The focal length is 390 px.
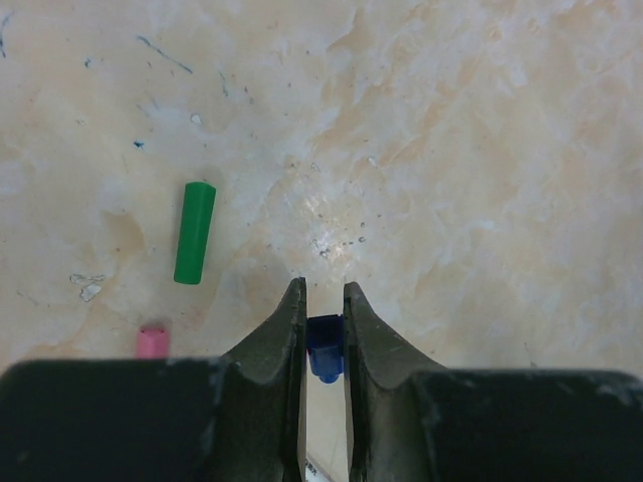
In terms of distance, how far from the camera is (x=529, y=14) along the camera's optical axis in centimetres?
22.1

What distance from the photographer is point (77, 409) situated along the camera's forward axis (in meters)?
0.032

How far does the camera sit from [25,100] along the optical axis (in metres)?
0.149

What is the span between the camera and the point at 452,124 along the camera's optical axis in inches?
8.25

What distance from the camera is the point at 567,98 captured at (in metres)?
0.234

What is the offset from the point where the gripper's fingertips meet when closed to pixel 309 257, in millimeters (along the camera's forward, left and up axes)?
(40, 9, 12)

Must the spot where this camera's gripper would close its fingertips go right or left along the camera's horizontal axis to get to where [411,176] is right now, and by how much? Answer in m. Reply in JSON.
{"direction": "right", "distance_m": 0.043}

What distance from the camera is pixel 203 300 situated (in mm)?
174

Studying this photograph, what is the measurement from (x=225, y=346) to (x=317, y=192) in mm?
84

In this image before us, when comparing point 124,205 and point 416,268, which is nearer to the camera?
point 124,205

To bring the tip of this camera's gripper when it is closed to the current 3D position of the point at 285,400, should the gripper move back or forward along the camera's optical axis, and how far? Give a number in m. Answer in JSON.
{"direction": "back", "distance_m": 0.085}

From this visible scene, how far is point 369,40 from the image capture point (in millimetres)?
192

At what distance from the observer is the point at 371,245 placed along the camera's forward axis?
0.199 m

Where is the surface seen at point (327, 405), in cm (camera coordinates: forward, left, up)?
(19.7, 0.0, -8.2)

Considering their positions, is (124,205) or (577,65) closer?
(124,205)

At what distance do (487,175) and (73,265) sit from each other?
208mm

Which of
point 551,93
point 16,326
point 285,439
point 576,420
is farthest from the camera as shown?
point 551,93

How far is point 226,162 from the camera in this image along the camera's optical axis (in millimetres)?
174

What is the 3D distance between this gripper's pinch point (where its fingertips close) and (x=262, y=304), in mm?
47

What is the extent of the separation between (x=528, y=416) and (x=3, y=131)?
189mm

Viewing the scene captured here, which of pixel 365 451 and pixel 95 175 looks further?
pixel 95 175

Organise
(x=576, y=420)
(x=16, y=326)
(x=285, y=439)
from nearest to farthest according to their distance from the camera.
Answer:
1. (x=576, y=420)
2. (x=285, y=439)
3. (x=16, y=326)

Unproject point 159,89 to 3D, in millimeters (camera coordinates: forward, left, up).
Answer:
(163, 70, 64)

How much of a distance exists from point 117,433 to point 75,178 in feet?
0.510

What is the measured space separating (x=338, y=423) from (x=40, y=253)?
0.508 ft

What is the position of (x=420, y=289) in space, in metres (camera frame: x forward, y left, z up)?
(0.210, -0.050, -0.026)

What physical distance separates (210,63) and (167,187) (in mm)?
57
